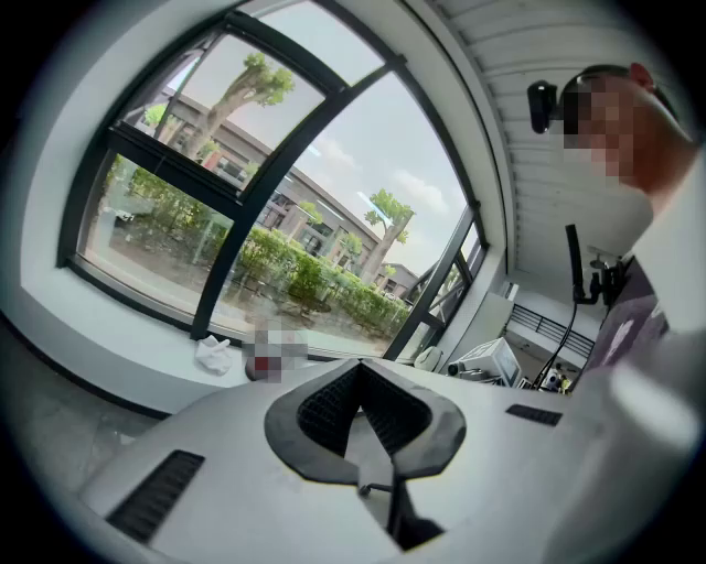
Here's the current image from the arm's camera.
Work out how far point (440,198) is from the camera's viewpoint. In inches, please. Roughly 51.7 inches.
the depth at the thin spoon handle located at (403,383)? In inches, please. The camera can't see the thin spoon handle from here.
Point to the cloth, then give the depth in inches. (213,355), 22.4 inches
